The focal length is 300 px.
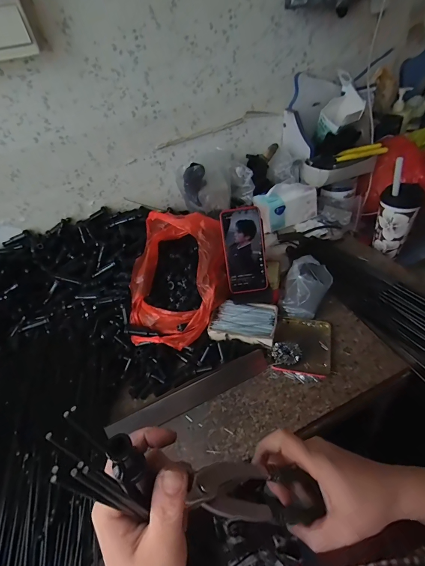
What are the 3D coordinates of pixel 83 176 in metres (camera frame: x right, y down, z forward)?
(-0.322, -0.265, 0.748)

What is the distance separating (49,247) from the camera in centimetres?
73.6

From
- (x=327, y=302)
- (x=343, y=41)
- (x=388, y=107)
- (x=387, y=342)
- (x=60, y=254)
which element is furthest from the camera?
(x=388, y=107)

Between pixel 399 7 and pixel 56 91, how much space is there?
36.28 inches

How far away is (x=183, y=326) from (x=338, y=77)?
2.607 ft

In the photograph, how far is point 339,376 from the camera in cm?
50.6

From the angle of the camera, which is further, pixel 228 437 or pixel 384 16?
pixel 384 16

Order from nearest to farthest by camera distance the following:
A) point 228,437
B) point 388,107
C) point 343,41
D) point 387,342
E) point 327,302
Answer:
point 228,437 < point 387,342 < point 327,302 < point 343,41 < point 388,107

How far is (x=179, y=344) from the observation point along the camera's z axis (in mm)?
564

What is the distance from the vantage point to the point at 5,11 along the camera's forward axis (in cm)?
50.1

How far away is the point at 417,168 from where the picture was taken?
0.776 metres

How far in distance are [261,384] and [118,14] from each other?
0.764m

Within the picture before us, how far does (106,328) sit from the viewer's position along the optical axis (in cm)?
62.4

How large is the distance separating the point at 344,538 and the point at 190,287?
44.6cm

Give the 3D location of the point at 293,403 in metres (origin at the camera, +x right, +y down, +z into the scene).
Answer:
(0.131, 0.196, 0.486)

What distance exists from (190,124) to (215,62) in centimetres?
14.6

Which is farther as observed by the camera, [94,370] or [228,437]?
[94,370]

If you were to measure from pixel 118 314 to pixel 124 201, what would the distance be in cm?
34.7

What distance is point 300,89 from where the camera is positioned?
0.827 meters

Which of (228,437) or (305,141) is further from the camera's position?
(305,141)

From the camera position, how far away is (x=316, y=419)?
0.465 m

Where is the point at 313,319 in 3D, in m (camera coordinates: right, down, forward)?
(0.200, 0.073, 0.596)

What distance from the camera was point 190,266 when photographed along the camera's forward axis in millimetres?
642
